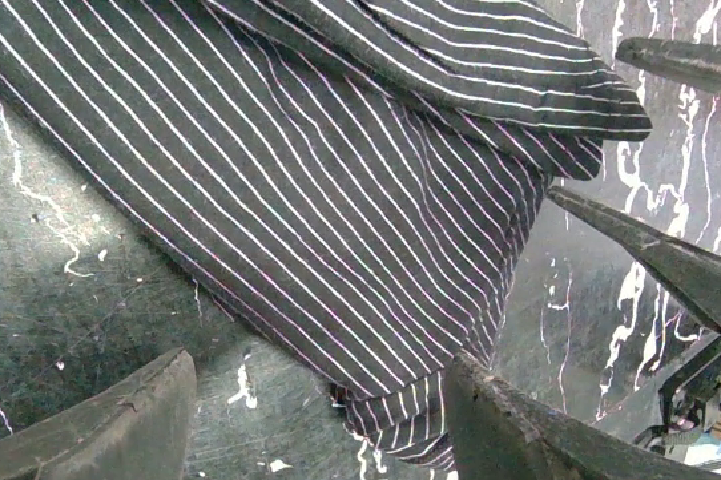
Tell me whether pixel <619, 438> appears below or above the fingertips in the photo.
below

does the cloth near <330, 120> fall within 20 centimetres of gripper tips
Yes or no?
yes

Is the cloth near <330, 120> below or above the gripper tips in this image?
above

